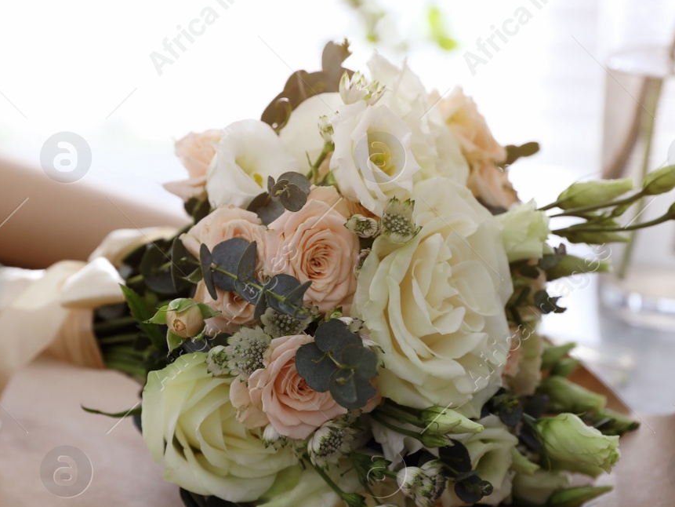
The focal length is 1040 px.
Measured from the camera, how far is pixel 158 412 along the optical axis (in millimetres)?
673

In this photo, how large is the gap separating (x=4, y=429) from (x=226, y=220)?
0.36 metres

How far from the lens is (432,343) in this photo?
676mm

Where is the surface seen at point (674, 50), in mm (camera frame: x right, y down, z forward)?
(340, -205, 1119)

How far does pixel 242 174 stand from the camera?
70cm

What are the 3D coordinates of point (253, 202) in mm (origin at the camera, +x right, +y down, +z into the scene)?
(-56, -34, 699)

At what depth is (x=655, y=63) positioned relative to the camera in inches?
44.3

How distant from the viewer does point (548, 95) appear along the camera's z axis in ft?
8.91

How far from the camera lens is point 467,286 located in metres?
0.69

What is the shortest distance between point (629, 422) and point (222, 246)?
1.11 ft

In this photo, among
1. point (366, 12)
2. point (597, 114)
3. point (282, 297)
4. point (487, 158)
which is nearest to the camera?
point (282, 297)

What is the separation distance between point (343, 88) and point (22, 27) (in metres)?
2.39

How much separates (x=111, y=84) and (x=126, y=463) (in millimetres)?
2139

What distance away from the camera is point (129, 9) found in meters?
2.72

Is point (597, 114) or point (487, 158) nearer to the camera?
point (487, 158)

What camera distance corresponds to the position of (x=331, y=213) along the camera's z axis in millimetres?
678

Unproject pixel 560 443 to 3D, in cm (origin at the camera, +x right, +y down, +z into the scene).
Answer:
(15, 13, 71)

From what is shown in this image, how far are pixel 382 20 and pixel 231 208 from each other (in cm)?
157

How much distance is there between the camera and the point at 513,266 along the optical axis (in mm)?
749

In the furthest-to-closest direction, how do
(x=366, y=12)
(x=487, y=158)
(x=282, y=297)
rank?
(x=366, y=12) → (x=487, y=158) → (x=282, y=297)

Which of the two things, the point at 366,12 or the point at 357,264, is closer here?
the point at 357,264

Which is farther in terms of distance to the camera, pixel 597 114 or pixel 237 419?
pixel 597 114

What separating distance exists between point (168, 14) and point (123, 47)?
0.52ft
